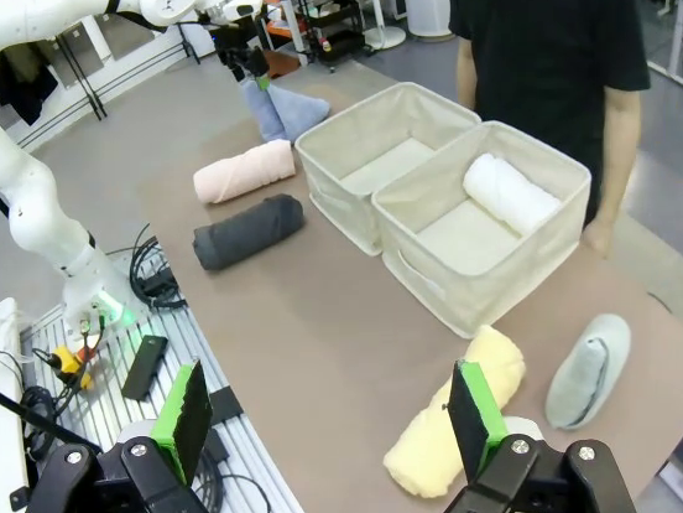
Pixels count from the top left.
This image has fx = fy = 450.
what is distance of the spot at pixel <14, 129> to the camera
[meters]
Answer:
3.313 meters
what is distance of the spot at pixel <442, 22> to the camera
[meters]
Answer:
2.987 meters
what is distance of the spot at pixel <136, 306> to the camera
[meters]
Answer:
0.983 meters
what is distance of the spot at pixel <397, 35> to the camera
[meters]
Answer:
3.164 meters
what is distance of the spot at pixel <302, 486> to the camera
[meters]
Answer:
0.540 meters
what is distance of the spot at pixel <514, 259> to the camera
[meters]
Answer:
0.555 meters
